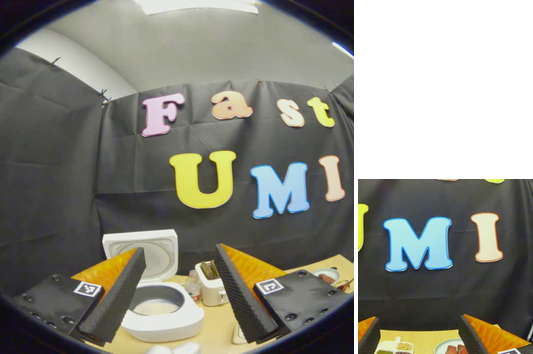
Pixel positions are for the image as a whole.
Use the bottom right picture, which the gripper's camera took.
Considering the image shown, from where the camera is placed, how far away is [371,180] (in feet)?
2.290

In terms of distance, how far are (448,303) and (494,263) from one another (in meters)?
0.367

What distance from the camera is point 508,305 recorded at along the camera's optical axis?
0.923 meters

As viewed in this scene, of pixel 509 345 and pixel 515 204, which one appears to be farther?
pixel 515 204

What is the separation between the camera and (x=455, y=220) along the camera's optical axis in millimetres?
836

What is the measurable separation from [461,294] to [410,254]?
37.4 centimetres

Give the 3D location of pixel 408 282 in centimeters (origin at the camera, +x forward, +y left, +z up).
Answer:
(81.2, 19.5, -10.0)

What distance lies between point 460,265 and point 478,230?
24.8cm

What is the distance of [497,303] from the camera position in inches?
36.32

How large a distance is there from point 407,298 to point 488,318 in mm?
517

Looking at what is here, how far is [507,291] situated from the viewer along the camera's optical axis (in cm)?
92.2

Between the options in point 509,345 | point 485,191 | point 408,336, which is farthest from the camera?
point 485,191

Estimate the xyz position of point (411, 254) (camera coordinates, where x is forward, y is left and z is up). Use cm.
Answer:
(80.3, 17.6, 7.3)

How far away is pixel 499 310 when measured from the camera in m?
0.936

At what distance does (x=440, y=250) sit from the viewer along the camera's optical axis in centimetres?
83.6

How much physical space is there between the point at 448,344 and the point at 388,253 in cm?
58.4

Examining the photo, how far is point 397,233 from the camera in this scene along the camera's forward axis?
2.529 ft

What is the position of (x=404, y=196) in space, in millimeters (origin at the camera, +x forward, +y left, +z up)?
(758, 212, 434)

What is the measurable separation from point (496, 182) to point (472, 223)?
15.86 inches

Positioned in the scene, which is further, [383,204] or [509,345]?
[383,204]

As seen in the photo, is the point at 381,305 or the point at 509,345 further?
the point at 381,305

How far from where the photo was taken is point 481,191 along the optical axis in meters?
0.860

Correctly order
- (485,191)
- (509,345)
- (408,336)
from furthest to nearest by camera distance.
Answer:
1. (485,191)
2. (408,336)
3. (509,345)
